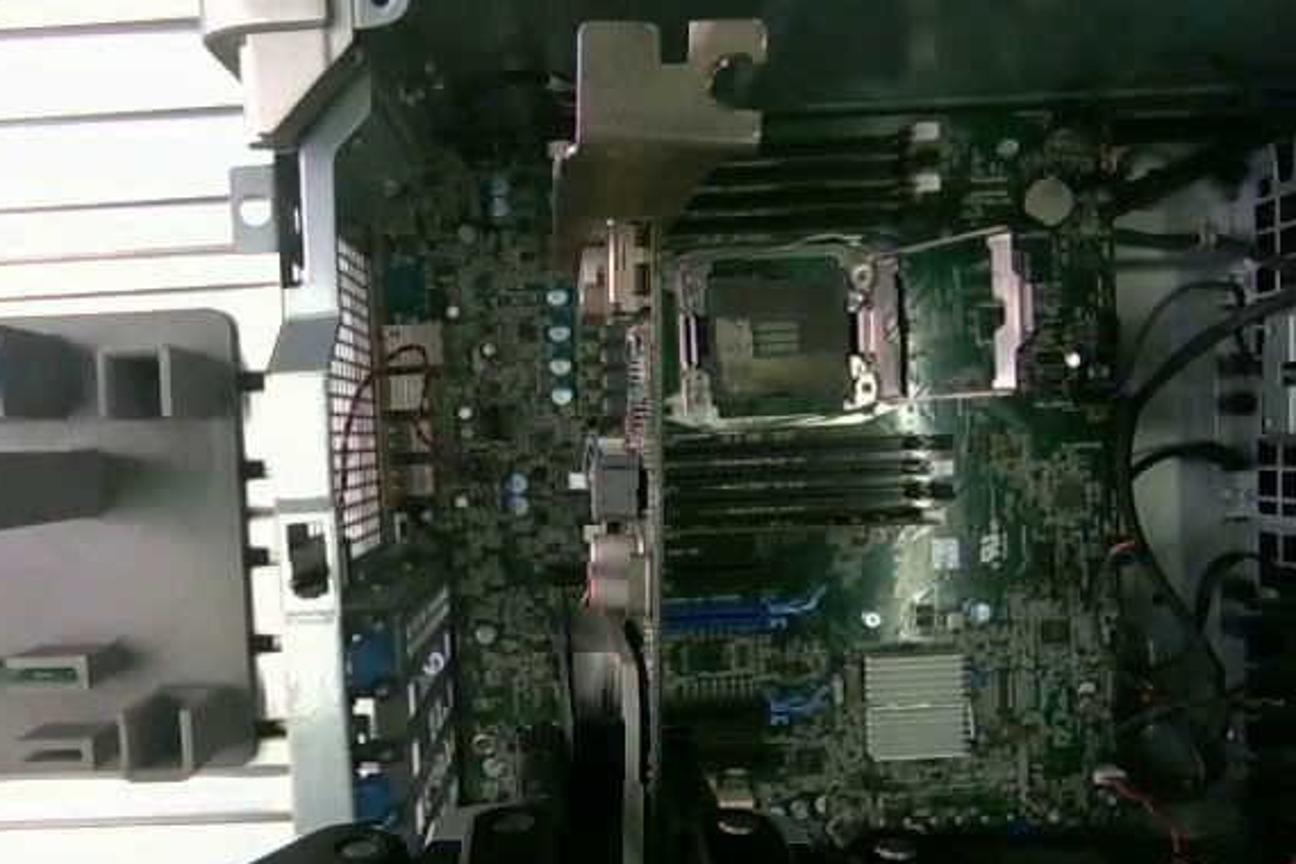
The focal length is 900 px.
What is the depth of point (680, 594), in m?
0.381
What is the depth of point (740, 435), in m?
0.377
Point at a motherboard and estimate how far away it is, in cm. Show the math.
Location: (881, 476)
Edges: (412, 517), (1108, 461)
Apparent span = √((1108 − 412)² + (517 − 461)²) = 698 px
Actual span ≈ 29.4 cm
Depth = focal length × actual span ÷ apparent span = 900 × 29.4 ÷ 698 = 37.9 cm
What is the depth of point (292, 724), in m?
0.236
